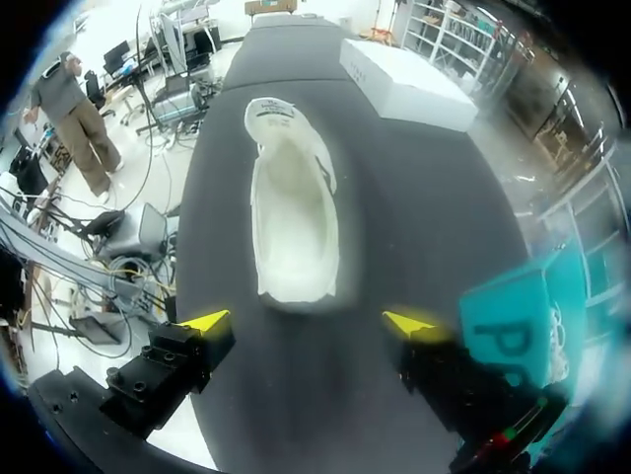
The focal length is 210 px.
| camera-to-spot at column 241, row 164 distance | 320 mm |
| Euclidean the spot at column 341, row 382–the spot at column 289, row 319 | 105 mm |
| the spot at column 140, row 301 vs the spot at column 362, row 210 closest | the spot at column 362, row 210 |
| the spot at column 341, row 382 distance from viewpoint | 209 mm |
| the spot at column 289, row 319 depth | 237 mm |
